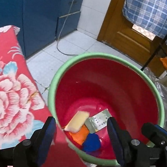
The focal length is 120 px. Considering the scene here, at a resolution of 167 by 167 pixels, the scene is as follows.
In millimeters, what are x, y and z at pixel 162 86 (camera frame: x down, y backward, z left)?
(11, -437, -340)

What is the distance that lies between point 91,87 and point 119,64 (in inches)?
5.21

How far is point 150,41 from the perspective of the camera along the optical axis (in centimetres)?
104.7

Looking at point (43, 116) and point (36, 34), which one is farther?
point (36, 34)

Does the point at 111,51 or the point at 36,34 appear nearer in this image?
the point at 36,34

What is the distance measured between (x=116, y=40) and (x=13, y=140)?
1.34m

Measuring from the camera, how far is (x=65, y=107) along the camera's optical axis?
40.1 centimetres

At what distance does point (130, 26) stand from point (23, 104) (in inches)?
48.83

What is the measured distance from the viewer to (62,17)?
0.99 m

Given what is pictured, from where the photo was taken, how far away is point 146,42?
42.53 inches

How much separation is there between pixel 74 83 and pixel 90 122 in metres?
0.17

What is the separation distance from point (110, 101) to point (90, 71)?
175mm

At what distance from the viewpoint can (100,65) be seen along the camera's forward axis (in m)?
0.30

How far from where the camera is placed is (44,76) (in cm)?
87.3

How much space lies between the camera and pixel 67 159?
0.406ft

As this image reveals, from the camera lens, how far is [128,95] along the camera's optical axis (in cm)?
34.5

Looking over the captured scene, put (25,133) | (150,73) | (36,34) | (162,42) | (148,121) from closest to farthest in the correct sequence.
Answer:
(25,133)
(148,121)
(162,42)
(150,73)
(36,34)

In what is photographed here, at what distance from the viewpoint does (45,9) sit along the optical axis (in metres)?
0.74

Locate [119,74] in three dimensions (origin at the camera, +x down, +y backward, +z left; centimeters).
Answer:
(-2.5, -31.9, -9.8)

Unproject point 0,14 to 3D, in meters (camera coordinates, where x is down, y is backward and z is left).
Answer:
(-0.379, -0.444, 0.445)

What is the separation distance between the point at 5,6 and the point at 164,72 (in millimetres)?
1580

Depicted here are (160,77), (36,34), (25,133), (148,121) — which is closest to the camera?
(25,133)

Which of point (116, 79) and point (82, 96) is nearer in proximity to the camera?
point (116, 79)
